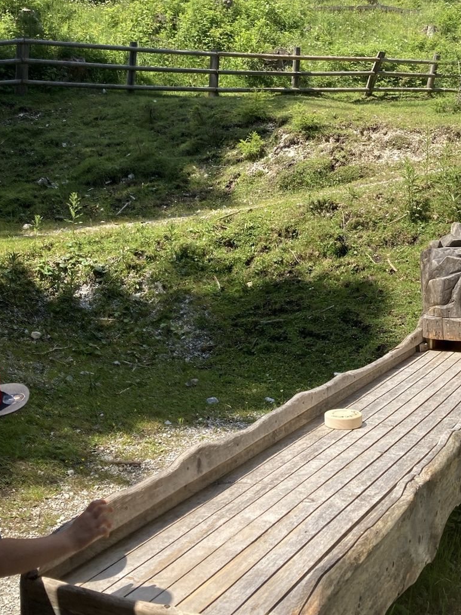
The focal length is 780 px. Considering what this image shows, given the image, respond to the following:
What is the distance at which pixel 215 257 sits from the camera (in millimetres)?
10183

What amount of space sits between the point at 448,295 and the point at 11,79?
1210cm

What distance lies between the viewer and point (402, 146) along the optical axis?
42.2 ft

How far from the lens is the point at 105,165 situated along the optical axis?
12.9m

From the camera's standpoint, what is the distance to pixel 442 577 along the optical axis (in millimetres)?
4436

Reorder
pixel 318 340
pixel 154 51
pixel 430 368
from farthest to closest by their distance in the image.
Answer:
pixel 154 51 > pixel 318 340 > pixel 430 368

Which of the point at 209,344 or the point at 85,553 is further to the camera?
the point at 209,344

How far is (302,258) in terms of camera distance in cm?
999

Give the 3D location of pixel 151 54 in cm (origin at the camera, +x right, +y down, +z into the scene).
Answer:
(-186, -594, 1795)

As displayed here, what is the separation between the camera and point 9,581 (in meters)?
4.65

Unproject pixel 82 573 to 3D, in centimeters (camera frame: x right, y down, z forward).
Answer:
(-52, 94, 293)

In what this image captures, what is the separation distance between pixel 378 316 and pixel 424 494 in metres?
5.77

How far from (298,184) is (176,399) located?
5.74 metres

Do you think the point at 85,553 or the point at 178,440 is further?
the point at 178,440

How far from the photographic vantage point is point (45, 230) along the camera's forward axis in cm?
1105

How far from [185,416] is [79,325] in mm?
2428

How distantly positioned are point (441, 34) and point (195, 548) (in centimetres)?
2617

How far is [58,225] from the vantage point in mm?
11309

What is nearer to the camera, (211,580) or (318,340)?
(211,580)

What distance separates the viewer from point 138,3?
23089mm

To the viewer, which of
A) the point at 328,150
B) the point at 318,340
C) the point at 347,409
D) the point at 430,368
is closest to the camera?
the point at 347,409

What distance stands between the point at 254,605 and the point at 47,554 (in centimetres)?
74

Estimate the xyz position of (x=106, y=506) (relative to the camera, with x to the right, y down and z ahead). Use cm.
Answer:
(-36, 58, 239)
